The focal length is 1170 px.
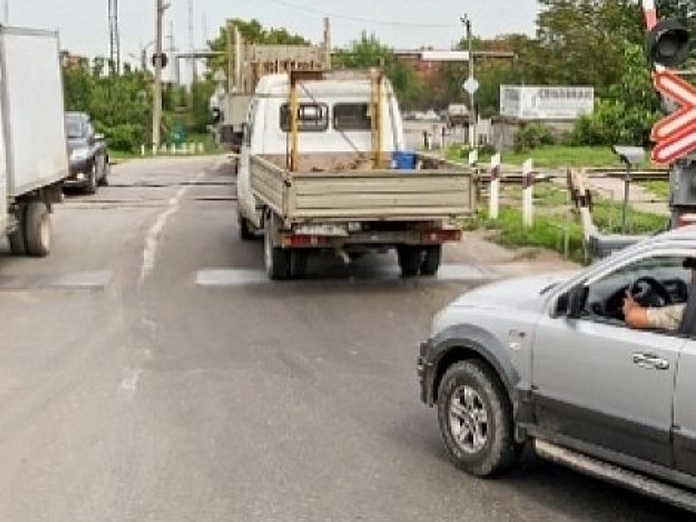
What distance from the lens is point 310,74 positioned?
14822mm

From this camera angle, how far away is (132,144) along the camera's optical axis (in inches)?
2095

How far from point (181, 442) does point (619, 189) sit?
651 inches

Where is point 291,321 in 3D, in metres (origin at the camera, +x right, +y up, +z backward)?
(-0.51, -0.56, -11.14)

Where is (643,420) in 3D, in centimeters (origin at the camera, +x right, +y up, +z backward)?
(139, -76, -537)

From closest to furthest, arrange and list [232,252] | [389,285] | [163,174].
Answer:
[389,285] < [232,252] < [163,174]

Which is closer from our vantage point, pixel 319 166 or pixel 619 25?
pixel 319 166

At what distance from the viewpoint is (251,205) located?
15.5 meters

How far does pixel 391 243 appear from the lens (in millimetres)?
12639

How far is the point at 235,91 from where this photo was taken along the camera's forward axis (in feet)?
90.6

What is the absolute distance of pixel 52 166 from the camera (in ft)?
54.9

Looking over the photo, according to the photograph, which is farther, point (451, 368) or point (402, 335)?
point (402, 335)

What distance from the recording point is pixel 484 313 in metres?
6.46

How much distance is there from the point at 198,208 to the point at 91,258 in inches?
268

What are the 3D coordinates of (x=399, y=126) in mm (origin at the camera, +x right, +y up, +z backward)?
(694, 1758, -15365)

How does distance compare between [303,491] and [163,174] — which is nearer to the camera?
[303,491]

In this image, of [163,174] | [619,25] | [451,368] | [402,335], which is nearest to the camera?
[451,368]

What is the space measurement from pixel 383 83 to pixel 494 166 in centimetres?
370

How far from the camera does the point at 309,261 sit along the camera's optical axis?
14754mm

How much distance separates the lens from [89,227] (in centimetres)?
1952

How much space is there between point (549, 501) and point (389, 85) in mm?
10049

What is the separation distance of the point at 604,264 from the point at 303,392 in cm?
323

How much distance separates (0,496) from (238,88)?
21443 millimetres
